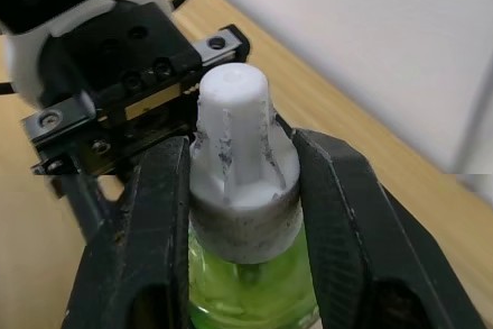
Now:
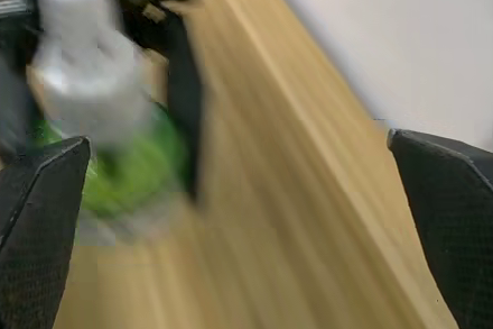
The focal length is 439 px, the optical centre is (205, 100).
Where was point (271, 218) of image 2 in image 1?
hidden
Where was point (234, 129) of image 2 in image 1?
hidden
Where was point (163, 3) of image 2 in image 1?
moved
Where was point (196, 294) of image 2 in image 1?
out of view
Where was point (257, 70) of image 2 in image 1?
hidden
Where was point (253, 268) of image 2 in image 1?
hidden
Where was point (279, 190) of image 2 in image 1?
hidden
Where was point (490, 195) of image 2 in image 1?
on the gripper
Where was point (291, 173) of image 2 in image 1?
hidden
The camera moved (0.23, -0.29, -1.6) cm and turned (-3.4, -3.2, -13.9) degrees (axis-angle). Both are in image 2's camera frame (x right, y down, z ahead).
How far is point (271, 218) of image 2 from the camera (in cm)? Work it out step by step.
Same point in image 1: hidden, so can't triangulate
Estimated depth ≈ 31.0 cm
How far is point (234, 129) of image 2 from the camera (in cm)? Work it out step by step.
Same point in image 1: hidden, so can't triangulate
Estimated depth ≈ 36.3 cm
